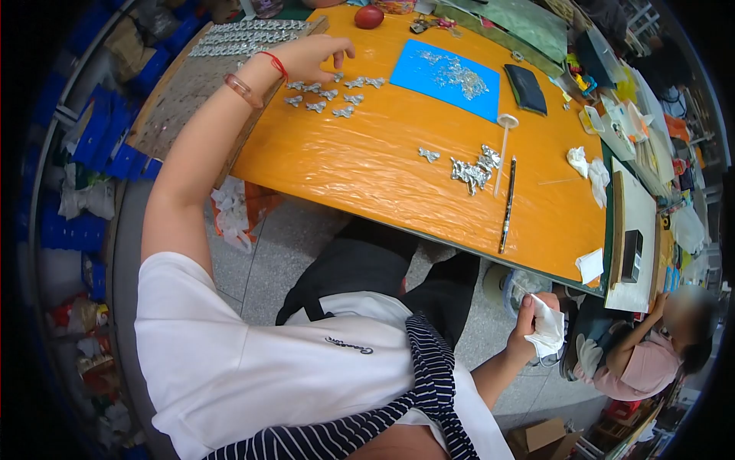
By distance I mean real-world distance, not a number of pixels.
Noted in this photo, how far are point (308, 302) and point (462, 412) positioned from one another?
0.30 m

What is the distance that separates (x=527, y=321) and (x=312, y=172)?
34.7cm

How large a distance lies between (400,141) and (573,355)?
3.830ft

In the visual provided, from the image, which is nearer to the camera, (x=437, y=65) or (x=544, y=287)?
(x=437, y=65)

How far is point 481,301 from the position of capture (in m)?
1.07

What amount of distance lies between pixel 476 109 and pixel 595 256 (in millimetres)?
384

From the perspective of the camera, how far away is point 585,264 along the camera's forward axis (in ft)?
1.08

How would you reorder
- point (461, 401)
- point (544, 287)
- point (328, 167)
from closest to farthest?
point (461, 401), point (328, 167), point (544, 287)

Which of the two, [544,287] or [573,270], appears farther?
[544,287]

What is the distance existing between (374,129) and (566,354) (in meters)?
1.27

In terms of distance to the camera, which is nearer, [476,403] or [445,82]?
[476,403]

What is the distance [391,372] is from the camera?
0.19 metres

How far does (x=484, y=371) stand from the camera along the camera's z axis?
0.927 ft

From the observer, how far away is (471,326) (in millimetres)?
1054

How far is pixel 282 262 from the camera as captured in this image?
41.32 inches

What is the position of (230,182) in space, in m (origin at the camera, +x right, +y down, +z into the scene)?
(-0.466, -0.137, 0.626)

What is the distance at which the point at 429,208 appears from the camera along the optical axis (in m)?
0.33

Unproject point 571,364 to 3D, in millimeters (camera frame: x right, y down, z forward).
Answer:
(916, 656, 681)

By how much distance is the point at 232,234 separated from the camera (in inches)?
26.51

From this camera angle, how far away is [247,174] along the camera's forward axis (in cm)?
31.9

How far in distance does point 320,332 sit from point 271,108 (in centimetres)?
34.7

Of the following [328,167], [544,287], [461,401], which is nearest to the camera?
[461,401]

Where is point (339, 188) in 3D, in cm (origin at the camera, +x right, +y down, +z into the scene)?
(-5.5, -5.3, 32.5)
